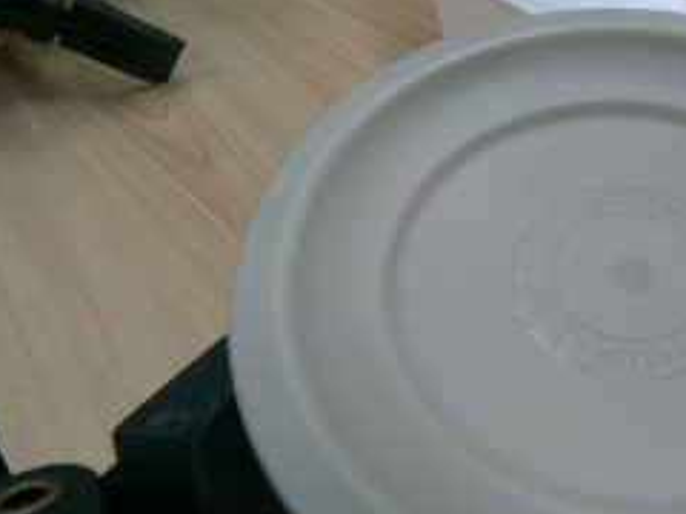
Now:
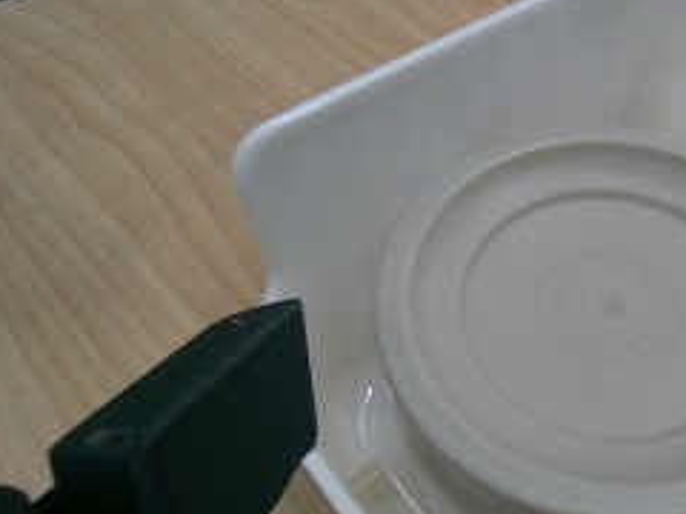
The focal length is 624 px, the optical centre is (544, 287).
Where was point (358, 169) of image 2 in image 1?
out of view
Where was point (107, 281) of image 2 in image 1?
[282, 2]
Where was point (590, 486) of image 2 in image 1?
out of view
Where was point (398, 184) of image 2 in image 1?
out of view
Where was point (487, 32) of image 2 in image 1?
out of view
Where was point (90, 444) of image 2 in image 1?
on the gripper
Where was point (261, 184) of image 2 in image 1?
out of view
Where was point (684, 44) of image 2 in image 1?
out of view
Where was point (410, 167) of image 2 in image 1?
out of view
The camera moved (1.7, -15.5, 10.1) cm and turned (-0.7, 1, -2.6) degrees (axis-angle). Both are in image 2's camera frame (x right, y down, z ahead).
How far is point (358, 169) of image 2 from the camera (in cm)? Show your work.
In image 1: out of view, so can't triangulate
Depth by eye ≈ 14.2 cm
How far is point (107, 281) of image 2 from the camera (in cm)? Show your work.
In image 1: (282, 2)
Lens distortion: small
Corrected for the turn = (282, 2) rotated by (0.7, -1, 2.6) degrees = (281, -21)
Parallax in y = -21 − 281 = -302 px
Pixels from centre = -21 − 287 = -308 px
Depth = (focal length × move down − pixels from centre × move ahead) / parallax = (624 × (-15.5) − (-308) × 10.1) / (-302) = (-9672 − (-3110.8)) / (-302) = -6561.2 / (-302) = 21.7 cm
